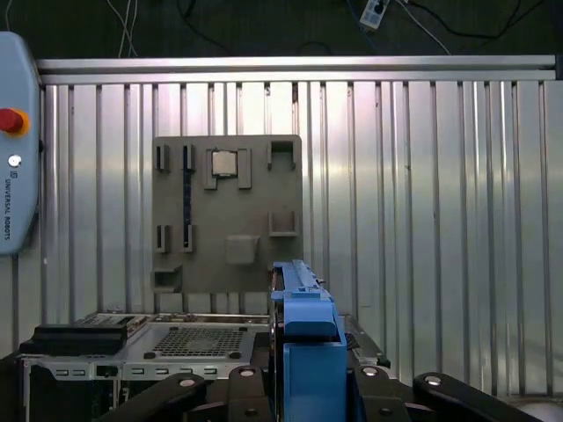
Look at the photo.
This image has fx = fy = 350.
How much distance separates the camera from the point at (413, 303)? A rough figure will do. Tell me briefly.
0.49 m or so.
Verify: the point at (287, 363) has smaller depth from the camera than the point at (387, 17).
yep
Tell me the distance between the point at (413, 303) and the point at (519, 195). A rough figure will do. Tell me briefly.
Approximately 0.22 m.
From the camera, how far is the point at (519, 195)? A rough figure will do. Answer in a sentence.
It's 0.50 m away.
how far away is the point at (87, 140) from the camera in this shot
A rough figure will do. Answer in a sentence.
It's roughly 0.49 m from the lens.
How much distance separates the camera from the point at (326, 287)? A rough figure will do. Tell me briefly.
0.49 m from the camera.
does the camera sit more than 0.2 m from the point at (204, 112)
yep
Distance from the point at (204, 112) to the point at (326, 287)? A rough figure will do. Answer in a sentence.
The distance is about 0.30 m.
